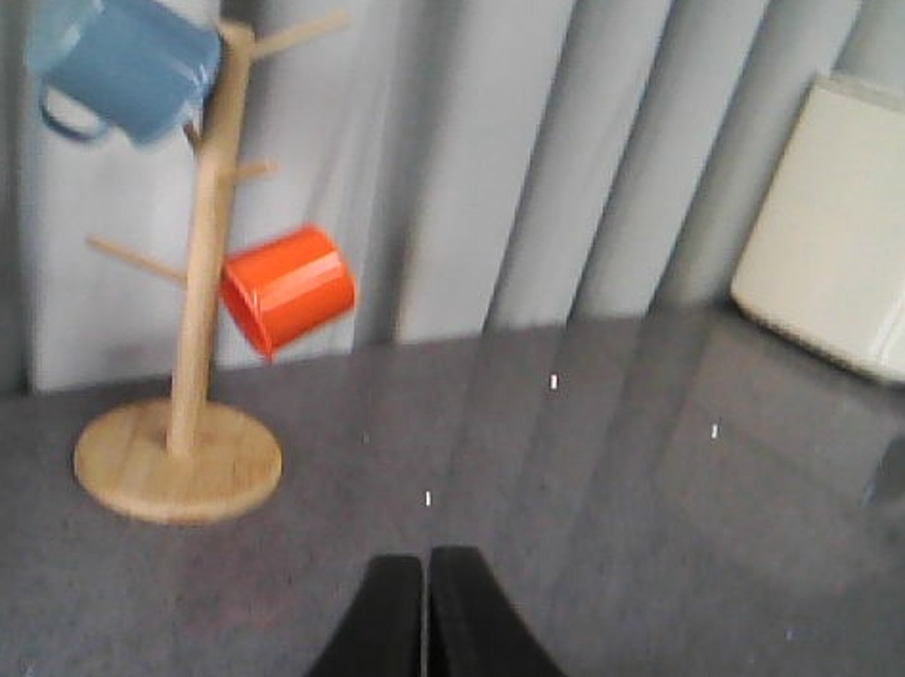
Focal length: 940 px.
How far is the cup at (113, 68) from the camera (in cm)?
44.4
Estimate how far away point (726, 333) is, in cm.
101.1
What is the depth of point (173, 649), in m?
0.477
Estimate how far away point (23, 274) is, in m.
0.625
